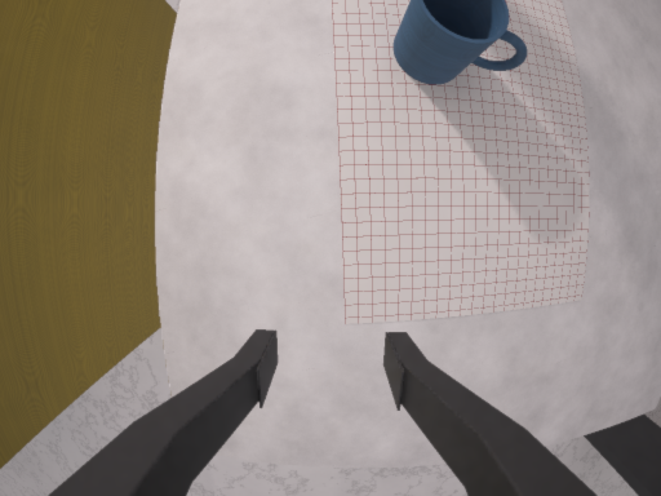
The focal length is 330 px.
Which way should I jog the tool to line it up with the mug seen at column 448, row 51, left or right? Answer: That's right.
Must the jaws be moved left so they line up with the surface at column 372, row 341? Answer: No.
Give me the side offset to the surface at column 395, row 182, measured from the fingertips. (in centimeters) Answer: 5.8 centimeters right or so.
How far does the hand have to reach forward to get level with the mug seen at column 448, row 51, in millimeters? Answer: 77 millimeters forward.
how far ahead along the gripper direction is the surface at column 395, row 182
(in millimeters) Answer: Roughly 157 millimeters.
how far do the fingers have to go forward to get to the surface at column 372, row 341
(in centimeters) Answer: Around 16.5 centimeters to go.
